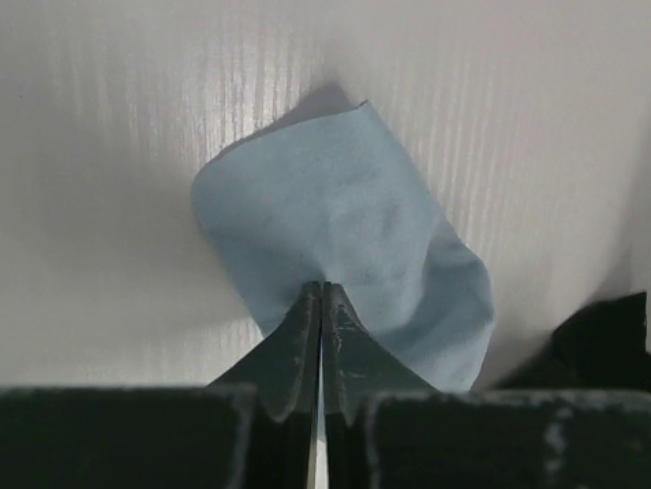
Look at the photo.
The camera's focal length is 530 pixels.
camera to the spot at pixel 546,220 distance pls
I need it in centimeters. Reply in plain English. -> The distance from the camera to the spot at pixel 546,220 is 19.0 cm.
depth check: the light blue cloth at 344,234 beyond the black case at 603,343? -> no
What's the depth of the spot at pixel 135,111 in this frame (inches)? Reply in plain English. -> The spot at pixel 135,111 lies at roughly 4.4 in from the camera.
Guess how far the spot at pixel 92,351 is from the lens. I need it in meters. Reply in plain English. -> From the viewpoint of this photo, the spot at pixel 92,351 is 0.128 m away.
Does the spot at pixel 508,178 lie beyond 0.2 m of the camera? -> no
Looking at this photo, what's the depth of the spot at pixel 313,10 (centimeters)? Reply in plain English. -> In camera coordinates, the spot at pixel 313,10 has a depth of 11.9 cm.
